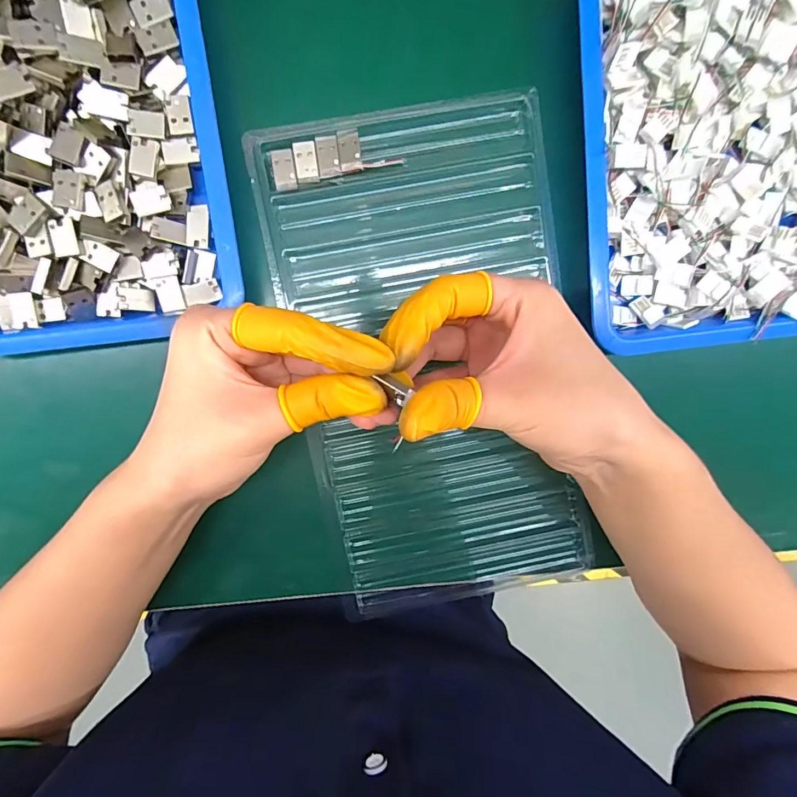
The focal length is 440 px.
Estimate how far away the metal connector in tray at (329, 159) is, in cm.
23.8
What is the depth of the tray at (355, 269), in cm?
26.3
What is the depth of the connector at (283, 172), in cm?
23.7
